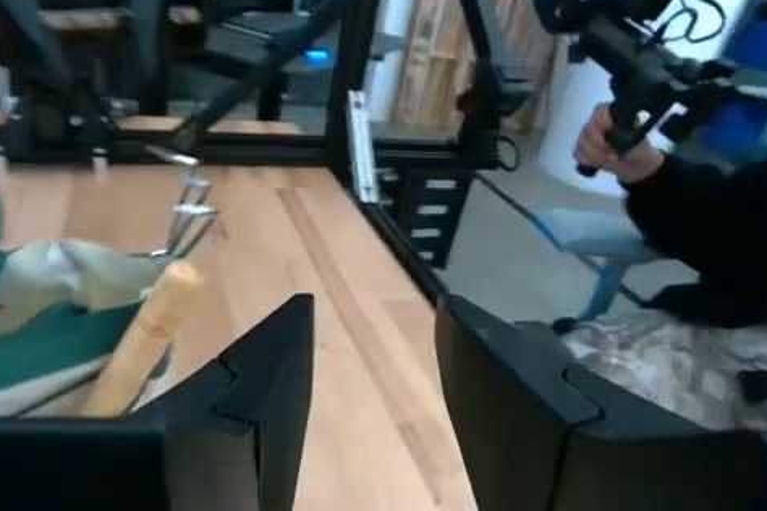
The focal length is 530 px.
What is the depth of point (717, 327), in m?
0.723
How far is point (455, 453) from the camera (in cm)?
35.6
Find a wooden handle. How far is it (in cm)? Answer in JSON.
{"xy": [149, 333], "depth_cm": 20.4}
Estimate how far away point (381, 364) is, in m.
0.419
